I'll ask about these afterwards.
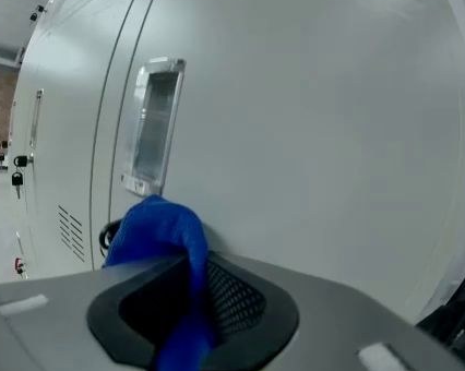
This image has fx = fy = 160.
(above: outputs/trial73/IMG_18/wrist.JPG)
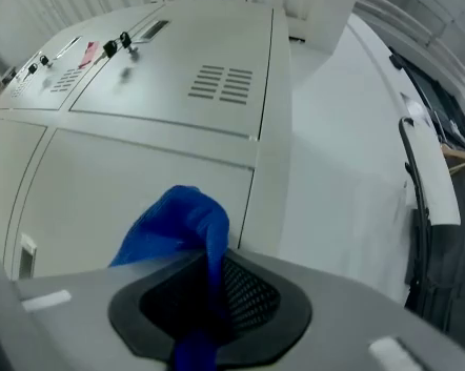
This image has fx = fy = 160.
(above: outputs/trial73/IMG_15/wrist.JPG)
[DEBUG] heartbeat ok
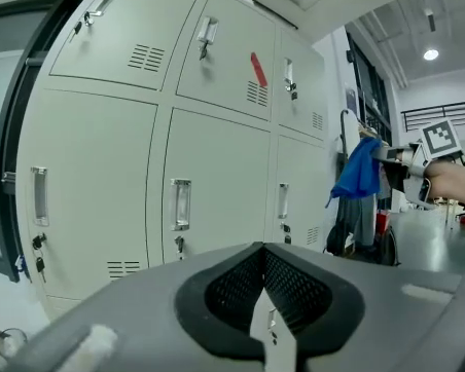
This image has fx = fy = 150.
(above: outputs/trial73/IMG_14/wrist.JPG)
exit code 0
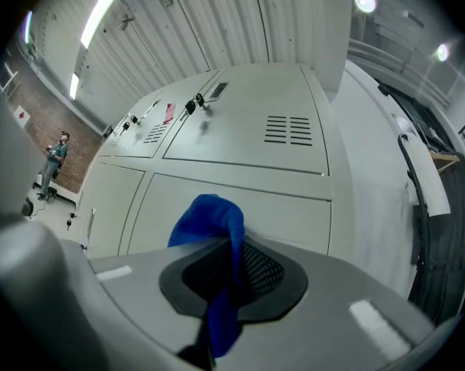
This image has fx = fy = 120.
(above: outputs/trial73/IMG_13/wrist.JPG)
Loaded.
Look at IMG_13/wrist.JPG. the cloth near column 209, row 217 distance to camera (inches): 4.4
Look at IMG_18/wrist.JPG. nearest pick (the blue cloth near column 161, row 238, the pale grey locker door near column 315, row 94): pale grey locker door
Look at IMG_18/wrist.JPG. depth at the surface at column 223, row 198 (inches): 3.9
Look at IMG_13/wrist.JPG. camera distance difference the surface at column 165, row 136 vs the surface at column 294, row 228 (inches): 4.7
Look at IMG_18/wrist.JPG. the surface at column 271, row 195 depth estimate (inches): 3.7
